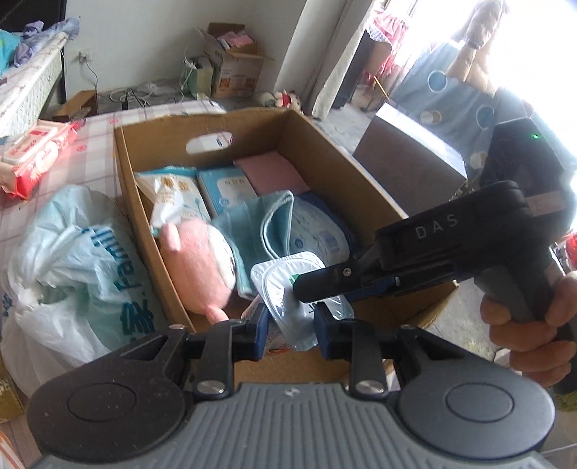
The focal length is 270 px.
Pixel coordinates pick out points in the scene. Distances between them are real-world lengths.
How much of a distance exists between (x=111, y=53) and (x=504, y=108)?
2695mm

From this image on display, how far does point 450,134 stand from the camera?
5.629 feet

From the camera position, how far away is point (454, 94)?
1.561 metres

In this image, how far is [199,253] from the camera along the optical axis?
227 mm

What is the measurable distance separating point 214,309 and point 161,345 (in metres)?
0.160

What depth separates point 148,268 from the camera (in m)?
0.196

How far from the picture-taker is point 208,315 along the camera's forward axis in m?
0.237

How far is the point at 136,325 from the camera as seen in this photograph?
169mm

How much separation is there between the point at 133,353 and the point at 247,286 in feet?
0.641

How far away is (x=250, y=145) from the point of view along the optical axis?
42.1cm

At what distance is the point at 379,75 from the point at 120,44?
2107 mm

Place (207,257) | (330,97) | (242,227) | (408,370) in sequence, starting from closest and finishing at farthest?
(408,370)
(207,257)
(242,227)
(330,97)

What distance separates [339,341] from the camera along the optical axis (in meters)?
0.095

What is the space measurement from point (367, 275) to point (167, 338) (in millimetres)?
87

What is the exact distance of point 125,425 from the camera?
0.040 m

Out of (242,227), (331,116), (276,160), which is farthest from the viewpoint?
(331,116)

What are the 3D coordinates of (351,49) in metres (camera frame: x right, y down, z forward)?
(0.341, -1.147, 1.247)

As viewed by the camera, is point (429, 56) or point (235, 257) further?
point (429, 56)

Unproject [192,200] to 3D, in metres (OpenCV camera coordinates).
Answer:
(-0.134, -0.060, 0.334)

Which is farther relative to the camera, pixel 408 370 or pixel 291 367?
pixel 291 367

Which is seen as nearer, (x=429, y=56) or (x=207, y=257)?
(x=207, y=257)

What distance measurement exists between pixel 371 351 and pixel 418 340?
0.020 m

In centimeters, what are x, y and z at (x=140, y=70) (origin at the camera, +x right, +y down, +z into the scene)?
(-101.1, -115.3, 128.3)
